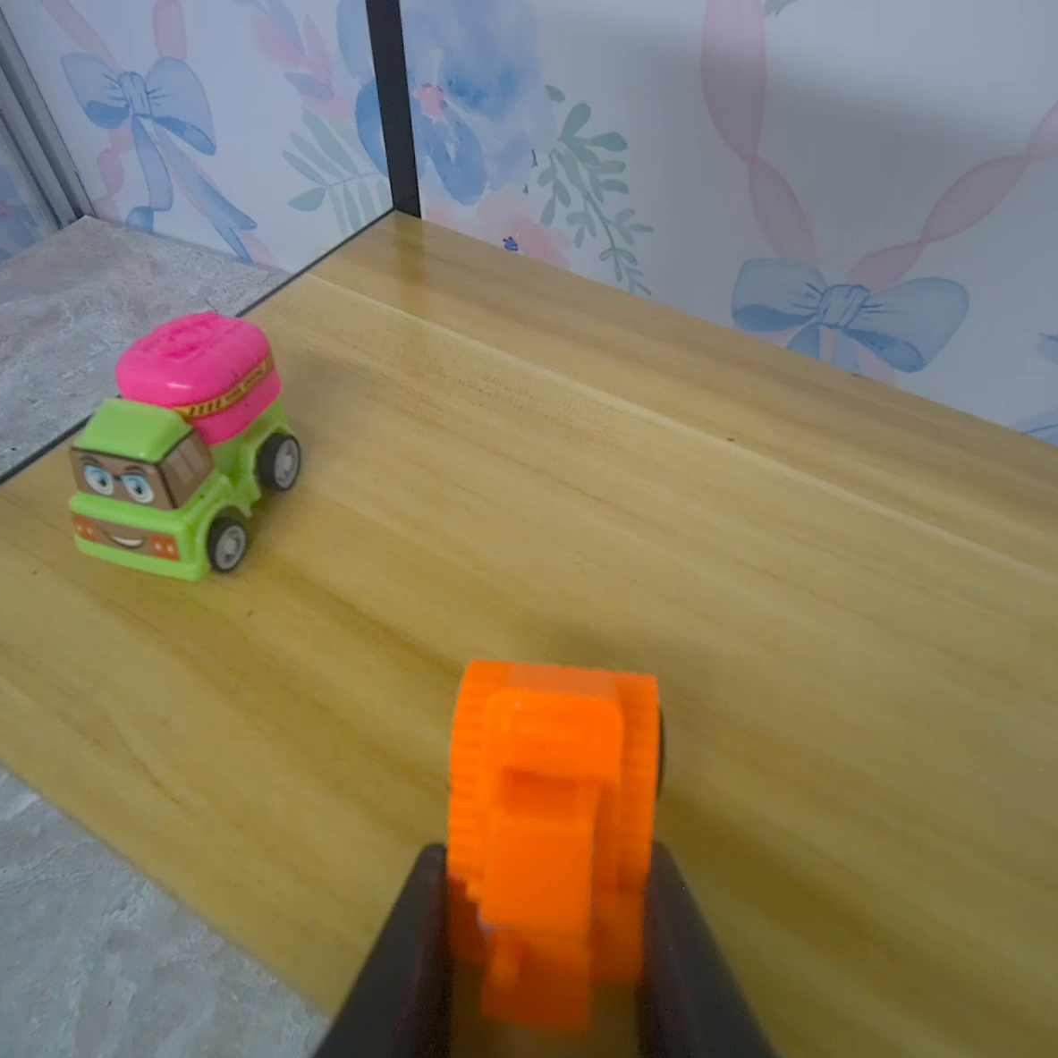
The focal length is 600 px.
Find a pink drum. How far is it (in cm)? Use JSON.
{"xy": [202, 370], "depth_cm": 12.0}
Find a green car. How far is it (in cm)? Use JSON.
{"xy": [165, 497], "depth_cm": 11.5}
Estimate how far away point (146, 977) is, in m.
0.233
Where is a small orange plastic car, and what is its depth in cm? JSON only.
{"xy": [554, 743], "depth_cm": 7.5}
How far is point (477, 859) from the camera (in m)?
0.078
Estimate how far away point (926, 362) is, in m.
0.409
